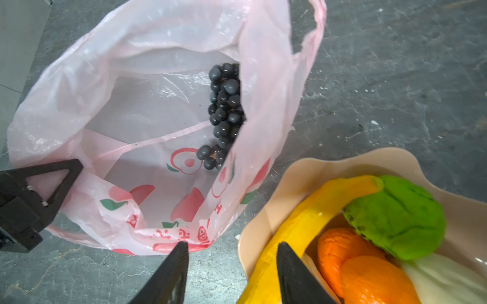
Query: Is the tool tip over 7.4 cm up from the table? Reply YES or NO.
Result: YES
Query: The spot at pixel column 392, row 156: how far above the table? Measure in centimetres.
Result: 6.6 cm
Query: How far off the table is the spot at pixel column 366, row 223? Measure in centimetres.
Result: 7.6 cm
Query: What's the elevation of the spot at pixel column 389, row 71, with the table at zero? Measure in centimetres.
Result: 0.0 cm
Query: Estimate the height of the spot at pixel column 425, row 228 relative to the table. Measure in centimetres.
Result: 8.8 cm
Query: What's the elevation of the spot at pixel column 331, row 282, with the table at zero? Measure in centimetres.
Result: 5.3 cm
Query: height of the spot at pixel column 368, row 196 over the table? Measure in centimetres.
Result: 8.1 cm
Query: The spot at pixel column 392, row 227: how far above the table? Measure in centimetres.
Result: 8.4 cm
